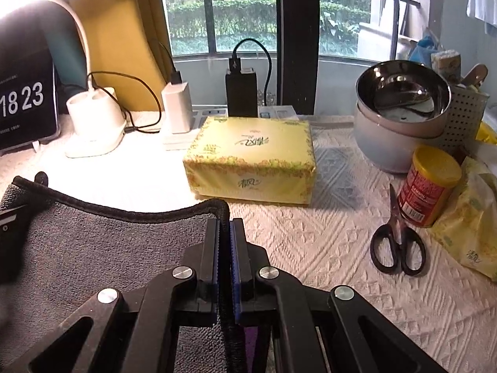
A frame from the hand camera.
depth of the yellow tissue pack
Give it in inches. Just the number.
8.3
To grasp the yellow tissue pack, what opening width is needed in inches? Just the number.
4.7
Measure how far the yellow tissue pack @ (x=250, y=160) and the red can @ (x=427, y=185) are from each other. Give it in inches. Just the number.
6.7
